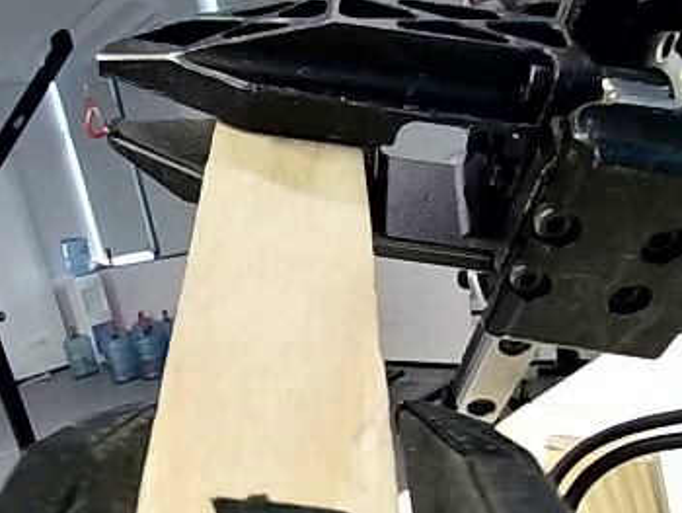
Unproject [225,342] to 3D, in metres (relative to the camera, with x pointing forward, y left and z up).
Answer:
(0.088, 0.018, -0.013)

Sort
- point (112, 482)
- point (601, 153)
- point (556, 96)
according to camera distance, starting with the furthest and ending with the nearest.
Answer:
1. point (556, 96)
2. point (601, 153)
3. point (112, 482)

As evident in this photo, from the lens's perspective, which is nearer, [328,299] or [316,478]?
[316,478]

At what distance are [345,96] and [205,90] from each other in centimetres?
2.7

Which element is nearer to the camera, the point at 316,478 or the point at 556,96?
the point at 316,478

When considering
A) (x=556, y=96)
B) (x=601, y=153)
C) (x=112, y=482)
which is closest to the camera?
(x=112, y=482)

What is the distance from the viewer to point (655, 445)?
18.8cm

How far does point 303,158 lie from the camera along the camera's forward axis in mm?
116

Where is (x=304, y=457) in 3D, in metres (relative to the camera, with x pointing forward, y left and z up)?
(0.075, 0.005, -0.026)

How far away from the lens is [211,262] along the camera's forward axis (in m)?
0.099

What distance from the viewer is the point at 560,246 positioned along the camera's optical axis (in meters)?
0.094

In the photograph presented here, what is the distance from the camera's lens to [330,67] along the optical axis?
117 mm

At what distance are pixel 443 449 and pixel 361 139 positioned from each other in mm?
65

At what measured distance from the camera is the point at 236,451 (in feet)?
0.242

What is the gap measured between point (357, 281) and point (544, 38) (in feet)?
0.188

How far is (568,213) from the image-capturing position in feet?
0.299

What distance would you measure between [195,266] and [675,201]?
0.071m

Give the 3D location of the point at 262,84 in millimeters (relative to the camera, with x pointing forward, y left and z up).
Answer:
(116, 15, 31)

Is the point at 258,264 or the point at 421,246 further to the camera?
the point at 421,246

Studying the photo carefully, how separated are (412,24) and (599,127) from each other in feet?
0.148

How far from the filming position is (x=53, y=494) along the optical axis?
5.9 cm

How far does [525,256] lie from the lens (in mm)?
98

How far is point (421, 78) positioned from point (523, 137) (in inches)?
0.83
